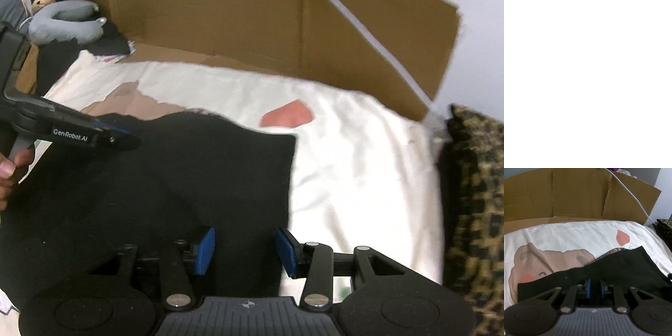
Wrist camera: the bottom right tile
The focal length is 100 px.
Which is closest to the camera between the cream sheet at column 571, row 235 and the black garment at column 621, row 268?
The black garment.
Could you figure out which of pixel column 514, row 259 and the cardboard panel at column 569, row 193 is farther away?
The cardboard panel at column 569, row 193.
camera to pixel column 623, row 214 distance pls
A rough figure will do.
~351 millimetres.
